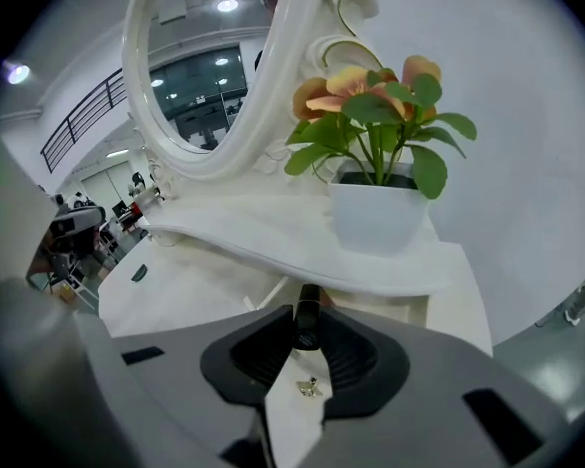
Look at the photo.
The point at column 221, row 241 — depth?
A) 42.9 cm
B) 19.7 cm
B)

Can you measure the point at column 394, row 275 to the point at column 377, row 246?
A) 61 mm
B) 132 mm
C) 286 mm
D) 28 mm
D)

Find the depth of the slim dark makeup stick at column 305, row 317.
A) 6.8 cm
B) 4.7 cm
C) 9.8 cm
C)

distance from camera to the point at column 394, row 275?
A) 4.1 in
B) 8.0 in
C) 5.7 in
A)

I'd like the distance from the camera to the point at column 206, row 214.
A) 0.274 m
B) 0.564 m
A)

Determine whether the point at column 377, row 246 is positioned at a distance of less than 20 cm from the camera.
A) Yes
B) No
A)

